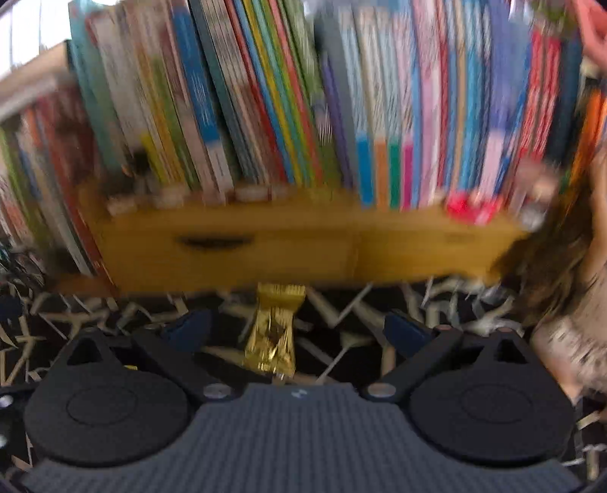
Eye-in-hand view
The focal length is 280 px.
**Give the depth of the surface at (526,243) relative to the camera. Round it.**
Looks like 0.24 m.

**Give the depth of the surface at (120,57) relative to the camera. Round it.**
Looks like 0.19 m.

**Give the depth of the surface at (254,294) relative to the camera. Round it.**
Looks like 0.23 m.

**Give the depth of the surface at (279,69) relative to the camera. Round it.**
Looks like 0.24 m.

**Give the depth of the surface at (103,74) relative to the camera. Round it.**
Looks like 0.19 m.

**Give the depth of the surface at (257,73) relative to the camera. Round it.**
Looks like 0.24 m.

